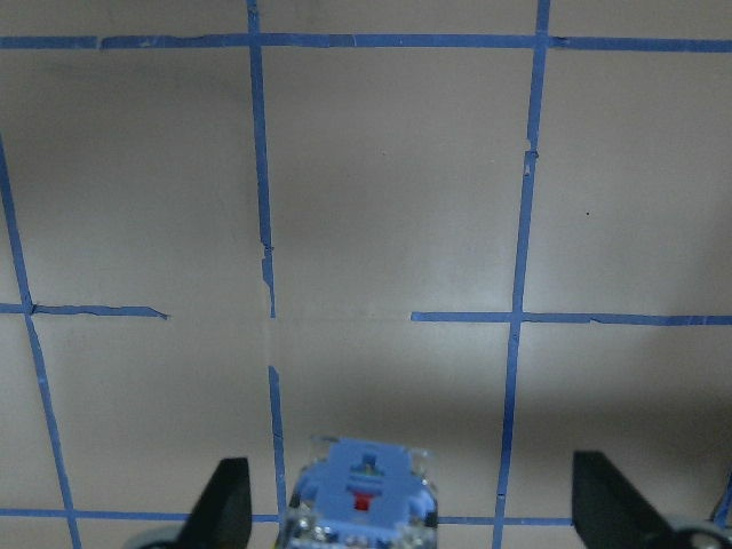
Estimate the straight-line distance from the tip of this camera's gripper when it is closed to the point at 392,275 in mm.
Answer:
346

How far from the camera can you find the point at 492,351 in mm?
522

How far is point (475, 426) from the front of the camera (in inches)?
21.49

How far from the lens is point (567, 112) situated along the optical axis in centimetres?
45.8

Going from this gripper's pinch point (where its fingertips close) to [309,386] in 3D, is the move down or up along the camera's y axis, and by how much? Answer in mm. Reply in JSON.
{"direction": "down", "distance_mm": 56}

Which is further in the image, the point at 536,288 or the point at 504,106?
the point at 536,288

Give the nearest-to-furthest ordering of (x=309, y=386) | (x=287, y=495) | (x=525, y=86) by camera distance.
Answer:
(x=525, y=86) < (x=309, y=386) < (x=287, y=495)

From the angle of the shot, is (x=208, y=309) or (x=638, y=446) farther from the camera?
(x=638, y=446)

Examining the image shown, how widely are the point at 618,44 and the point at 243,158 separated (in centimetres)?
33.5

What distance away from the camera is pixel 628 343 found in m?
0.518

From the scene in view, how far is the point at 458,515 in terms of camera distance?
0.578 metres

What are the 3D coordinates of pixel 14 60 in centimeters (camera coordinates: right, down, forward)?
(-30.8, -18.2, 45.1)

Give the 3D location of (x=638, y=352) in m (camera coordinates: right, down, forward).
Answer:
(0.263, 0.081, 0.521)

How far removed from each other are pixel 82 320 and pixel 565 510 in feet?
1.777

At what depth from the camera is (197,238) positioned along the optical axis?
494 mm

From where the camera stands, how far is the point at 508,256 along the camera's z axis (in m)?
0.495

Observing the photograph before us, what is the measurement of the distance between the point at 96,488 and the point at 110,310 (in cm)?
21.3

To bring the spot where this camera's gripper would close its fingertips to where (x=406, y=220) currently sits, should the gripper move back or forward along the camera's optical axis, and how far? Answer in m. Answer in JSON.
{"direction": "forward", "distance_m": 0.326}

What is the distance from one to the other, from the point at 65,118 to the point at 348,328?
1.040 feet

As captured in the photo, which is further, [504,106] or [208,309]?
[208,309]

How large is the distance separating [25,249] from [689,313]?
0.637 metres

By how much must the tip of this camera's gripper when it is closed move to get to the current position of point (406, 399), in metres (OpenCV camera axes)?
(0.024, 0.071, 0.379)

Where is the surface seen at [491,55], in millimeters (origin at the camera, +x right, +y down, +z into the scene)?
(100, -182, 446)

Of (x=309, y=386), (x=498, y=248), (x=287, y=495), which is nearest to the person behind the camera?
(x=498, y=248)

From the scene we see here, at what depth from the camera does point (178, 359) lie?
52.9cm

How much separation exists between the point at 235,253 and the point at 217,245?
0.68 inches

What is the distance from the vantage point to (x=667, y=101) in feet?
1.489
